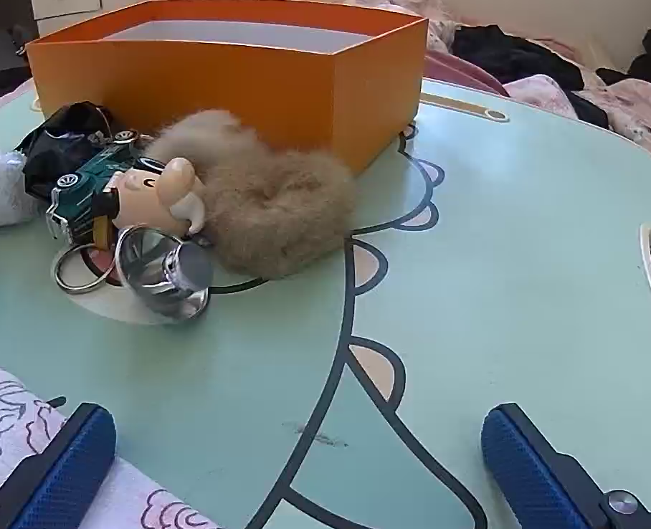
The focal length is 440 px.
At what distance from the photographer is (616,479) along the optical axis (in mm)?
96

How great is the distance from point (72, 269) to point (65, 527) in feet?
0.454

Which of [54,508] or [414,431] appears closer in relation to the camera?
[54,508]

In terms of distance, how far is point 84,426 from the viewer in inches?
3.38

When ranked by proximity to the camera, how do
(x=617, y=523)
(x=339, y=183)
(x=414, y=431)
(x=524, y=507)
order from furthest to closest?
(x=339, y=183)
(x=414, y=431)
(x=524, y=507)
(x=617, y=523)

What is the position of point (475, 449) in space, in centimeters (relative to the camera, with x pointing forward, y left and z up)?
(11.3, -4.4, -5.2)

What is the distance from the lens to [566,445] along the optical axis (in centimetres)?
10.9

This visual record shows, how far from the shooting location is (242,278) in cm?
17.5

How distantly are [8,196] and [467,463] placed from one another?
9.50 inches

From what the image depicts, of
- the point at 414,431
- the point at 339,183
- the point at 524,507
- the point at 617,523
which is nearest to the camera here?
the point at 617,523

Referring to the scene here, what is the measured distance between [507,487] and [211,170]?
151 millimetres

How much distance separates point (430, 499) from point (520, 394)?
4.6 centimetres

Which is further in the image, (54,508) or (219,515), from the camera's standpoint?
(219,515)

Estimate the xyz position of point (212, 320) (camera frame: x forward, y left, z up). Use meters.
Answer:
(0.159, 0.042, -0.021)

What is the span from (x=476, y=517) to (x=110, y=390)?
122 millimetres

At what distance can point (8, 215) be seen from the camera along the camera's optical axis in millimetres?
193

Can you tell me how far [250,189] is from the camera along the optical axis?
16.9 cm

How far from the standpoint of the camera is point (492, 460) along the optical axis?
0.102m

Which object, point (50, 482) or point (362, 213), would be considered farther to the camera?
point (362, 213)

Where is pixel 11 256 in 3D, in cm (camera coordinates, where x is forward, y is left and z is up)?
(18.6, 16.3, 0.6)

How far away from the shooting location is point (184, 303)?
5.99 inches

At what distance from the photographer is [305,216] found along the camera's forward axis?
0.549 feet
